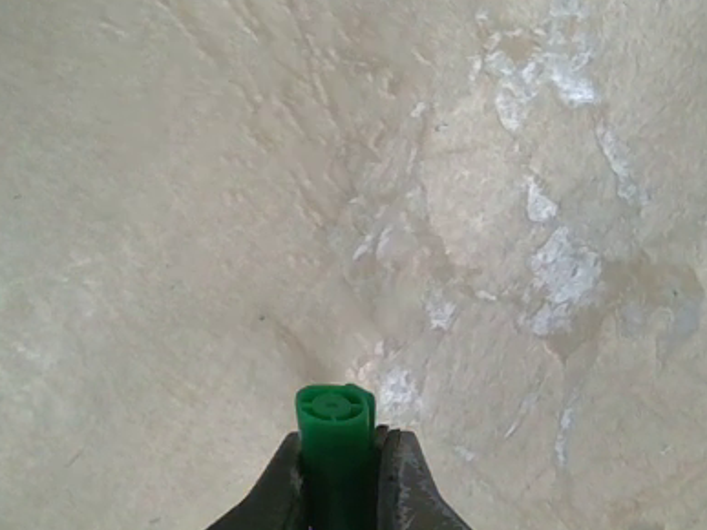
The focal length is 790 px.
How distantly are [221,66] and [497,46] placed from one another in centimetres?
5.6

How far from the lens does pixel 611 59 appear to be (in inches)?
6.52

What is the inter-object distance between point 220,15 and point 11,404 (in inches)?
3.69

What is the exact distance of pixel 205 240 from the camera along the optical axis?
0.17 metres

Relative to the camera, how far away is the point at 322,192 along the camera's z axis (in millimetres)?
167

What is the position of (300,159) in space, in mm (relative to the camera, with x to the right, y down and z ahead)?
(-11, -21, 165)

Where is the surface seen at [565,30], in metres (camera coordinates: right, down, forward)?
(0.044, -0.048, 0.163)

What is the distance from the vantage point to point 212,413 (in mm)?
178

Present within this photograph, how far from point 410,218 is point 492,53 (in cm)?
3.8

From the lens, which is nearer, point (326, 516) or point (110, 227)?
point (326, 516)

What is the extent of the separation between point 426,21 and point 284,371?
81 mm

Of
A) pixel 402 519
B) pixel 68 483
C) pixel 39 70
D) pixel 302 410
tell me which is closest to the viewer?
pixel 402 519

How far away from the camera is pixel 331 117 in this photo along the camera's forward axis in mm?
164

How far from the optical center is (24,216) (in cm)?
16.3

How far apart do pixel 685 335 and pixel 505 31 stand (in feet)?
0.28

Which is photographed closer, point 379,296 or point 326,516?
point 326,516

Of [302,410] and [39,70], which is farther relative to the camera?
[39,70]

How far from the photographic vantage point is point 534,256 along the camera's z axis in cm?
17.6

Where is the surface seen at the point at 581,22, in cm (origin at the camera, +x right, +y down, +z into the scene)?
(4.8, -5.0, 16.3)

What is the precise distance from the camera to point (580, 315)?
180mm

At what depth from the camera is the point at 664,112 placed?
170mm

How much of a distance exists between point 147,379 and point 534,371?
0.291 ft

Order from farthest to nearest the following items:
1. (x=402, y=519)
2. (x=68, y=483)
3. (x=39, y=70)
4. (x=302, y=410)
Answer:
(x=68, y=483) > (x=39, y=70) > (x=302, y=410) > (x=402, y=519)
